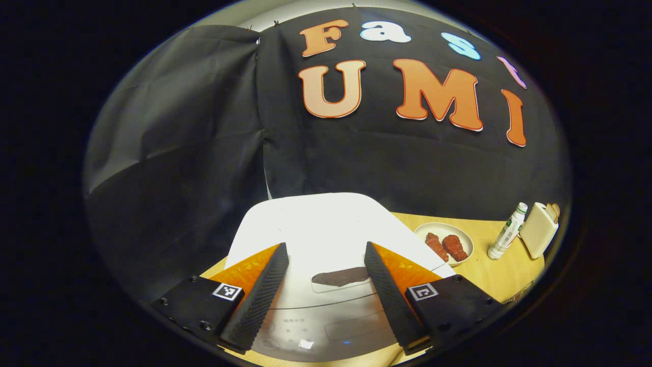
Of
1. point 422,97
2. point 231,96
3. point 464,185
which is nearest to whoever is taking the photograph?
point 422,97

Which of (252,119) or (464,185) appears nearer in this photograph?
(464,185)

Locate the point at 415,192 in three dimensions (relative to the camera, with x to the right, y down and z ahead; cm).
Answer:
(37.0, 3.6, 60.0)

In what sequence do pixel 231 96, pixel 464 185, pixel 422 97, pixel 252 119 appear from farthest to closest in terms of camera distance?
pixel 252 119 → pixel 231 96 → pixel 464 185 → pixel 422 97

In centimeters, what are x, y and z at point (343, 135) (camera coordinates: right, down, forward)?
(7.1, -23.9, 65.3)

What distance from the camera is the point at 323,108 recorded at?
0.643 metres

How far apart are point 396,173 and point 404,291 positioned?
0.605m

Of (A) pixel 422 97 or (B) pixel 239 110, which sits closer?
(A) pixel 422 97

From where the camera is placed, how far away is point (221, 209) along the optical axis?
2.177 feet

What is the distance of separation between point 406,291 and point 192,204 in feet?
2.565

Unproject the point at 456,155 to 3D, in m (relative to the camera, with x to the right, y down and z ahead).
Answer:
(0.498, -0.131, 0.467)

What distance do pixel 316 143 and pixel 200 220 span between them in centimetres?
68.3

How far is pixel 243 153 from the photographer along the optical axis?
748 millimetres

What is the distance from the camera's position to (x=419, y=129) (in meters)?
0.504

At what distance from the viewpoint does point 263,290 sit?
8.2 centimetres

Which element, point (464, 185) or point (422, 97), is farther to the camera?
point (464, 185)

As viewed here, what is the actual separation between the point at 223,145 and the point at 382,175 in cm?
73.8

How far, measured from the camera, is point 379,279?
0.100m

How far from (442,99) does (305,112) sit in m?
0.605

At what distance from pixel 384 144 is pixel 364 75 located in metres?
0.340

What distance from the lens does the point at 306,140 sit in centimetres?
74.4

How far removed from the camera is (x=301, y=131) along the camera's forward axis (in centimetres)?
75.0

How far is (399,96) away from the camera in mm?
485
